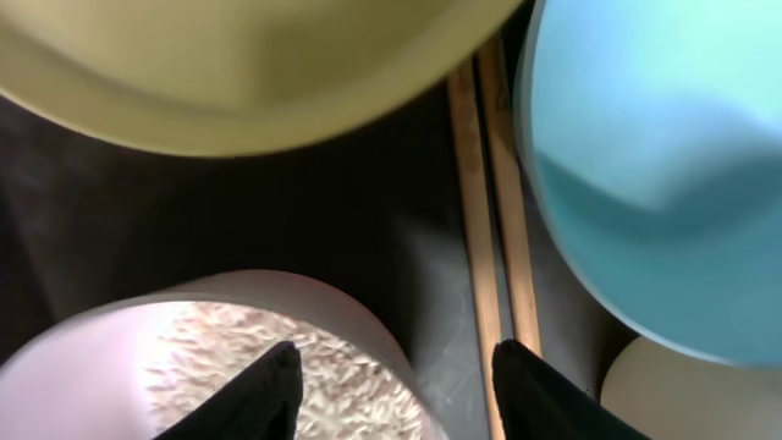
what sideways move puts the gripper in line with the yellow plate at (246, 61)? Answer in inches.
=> Seen from the wrist camera, the yellow plate at (246, 61) is offset from the fingertips by 1.6 in to the left.
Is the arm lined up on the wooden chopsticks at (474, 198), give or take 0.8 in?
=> no
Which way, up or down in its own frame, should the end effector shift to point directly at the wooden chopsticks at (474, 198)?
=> To aim directly at the wooden chopsticks at (474, 198), the end effector must shift, in its own frame, up.
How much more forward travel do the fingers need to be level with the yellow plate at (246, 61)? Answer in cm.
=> Moving straight along its axis, the tool tip reaches the level of the yellow plate at (246, 61) after 4.5 cm.
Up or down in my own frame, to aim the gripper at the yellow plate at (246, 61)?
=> In the tool frame, pointing straight at the yellow plate at (246, 61) requires the gripper to move up.
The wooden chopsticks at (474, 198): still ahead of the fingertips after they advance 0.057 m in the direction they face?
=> no
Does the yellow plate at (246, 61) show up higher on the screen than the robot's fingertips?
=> Yes.
